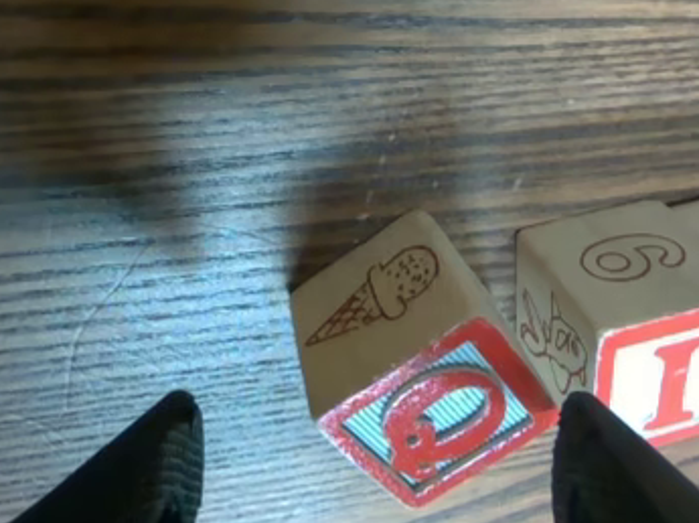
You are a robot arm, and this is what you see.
need to line the fingers up with the red-bordered block @ column 458, row 406, which way, left or right? Tell me briefly.
=> Measured against the claw, the red-bordered block @ column 458, row 406 lies right.
